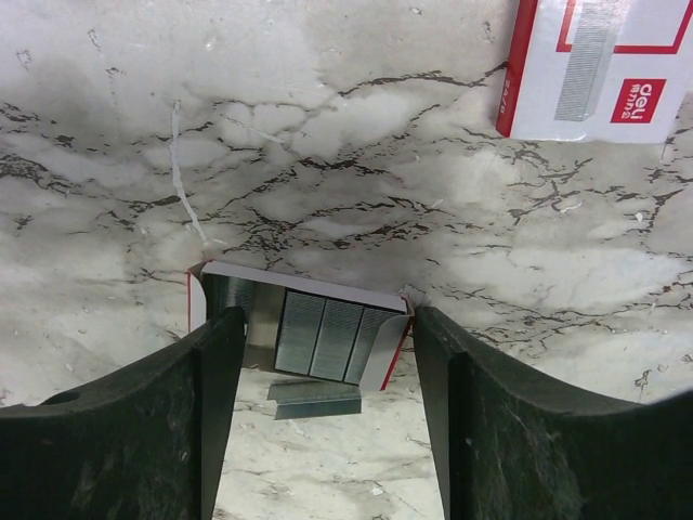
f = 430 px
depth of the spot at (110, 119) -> ~4.6 in
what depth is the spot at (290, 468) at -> ~8.1 in
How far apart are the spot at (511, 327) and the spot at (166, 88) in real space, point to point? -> ~5.3 in
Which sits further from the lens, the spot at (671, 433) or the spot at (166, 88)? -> the spot at (166, 88)
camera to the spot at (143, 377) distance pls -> ~3.4 in
